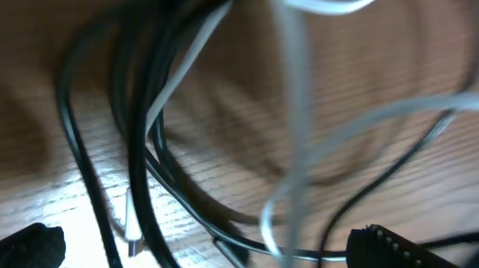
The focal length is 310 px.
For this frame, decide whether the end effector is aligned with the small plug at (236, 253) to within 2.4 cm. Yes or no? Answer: No
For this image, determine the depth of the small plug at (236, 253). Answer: 15.3 cm
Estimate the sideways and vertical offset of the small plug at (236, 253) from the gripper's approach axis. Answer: 1.5 cm to the right, then 4.9 cm down
